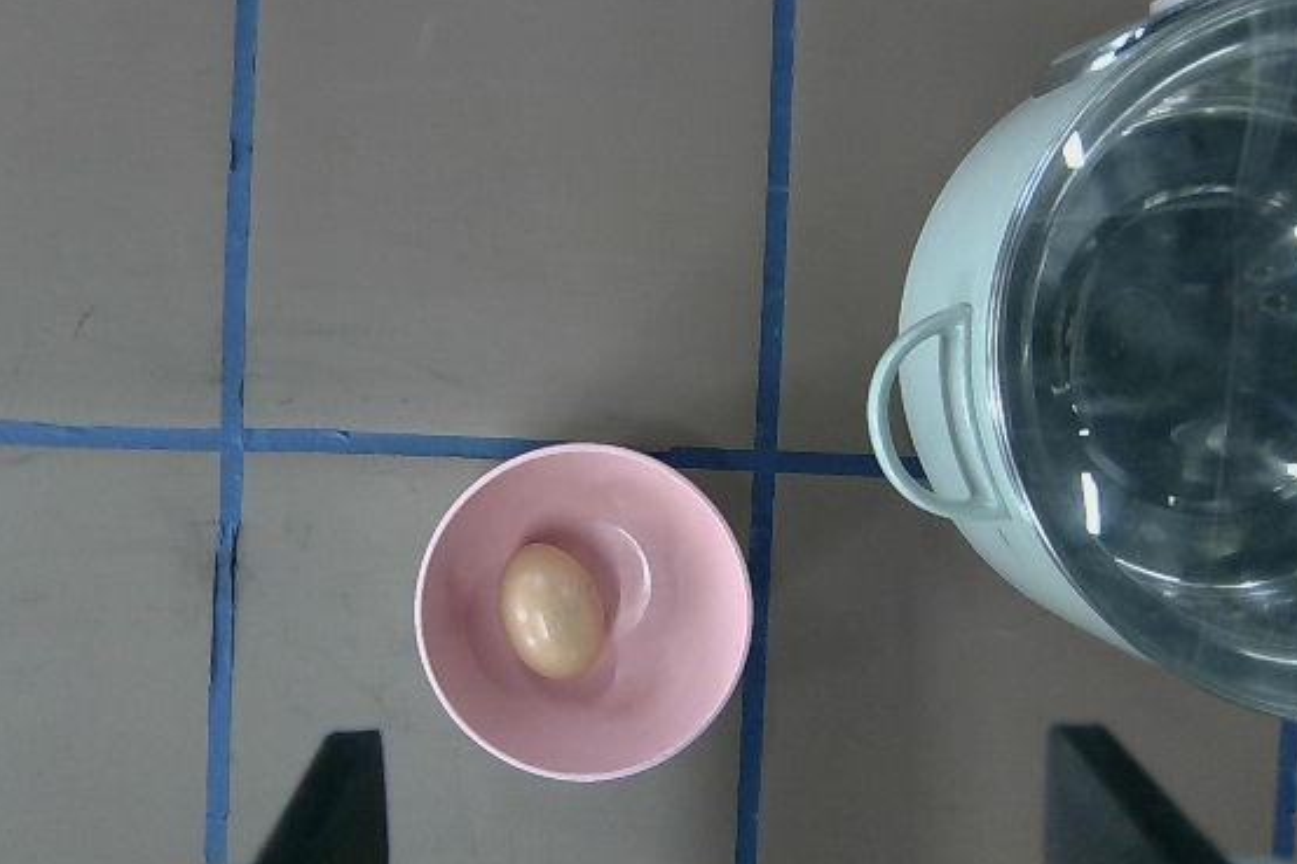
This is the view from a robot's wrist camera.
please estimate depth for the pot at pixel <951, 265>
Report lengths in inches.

15.0 in

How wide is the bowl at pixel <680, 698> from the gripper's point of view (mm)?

133 mm

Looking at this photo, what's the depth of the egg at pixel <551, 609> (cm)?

46.5 cm

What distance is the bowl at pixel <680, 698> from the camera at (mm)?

436 mm

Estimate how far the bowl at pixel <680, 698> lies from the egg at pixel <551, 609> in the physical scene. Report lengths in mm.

68 mm

